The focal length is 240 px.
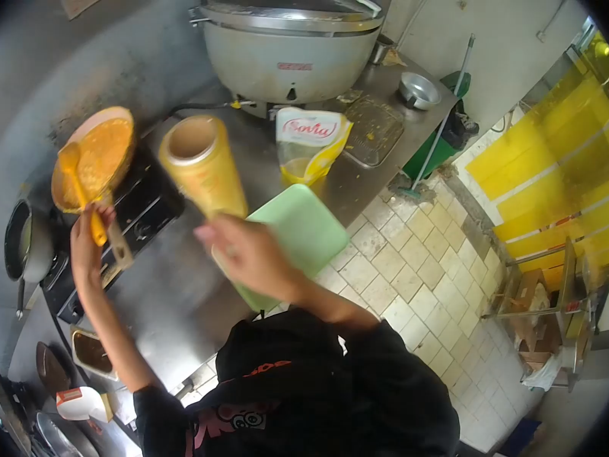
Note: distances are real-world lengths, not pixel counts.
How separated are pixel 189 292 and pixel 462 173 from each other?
2307 millimetres

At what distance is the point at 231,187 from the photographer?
0.456 meters

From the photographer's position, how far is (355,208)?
2.125 feet

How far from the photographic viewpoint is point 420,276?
4.891 feet

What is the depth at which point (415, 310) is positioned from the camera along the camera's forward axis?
145.2cm

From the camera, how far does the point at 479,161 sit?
1389 mm

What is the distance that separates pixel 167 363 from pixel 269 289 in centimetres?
51.3

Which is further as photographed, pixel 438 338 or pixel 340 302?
pixel 438 338

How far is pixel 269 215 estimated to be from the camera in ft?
1.950

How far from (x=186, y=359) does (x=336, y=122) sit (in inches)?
27.17

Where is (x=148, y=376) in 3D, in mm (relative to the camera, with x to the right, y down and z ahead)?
(-253, 247, 263)

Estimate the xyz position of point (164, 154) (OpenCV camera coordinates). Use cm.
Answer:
(-21.5, -11.4, 30.1)

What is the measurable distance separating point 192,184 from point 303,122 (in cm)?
24.5

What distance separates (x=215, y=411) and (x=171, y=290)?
47.9cm

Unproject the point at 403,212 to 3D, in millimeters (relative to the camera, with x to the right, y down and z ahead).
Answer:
(716, -115, 1589)

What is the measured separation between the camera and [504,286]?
151.1 centimetres

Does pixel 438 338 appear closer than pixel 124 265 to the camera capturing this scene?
No

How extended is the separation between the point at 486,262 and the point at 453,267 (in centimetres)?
44.6

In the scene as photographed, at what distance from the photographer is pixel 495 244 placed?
1.634 m

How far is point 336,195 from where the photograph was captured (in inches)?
25.97
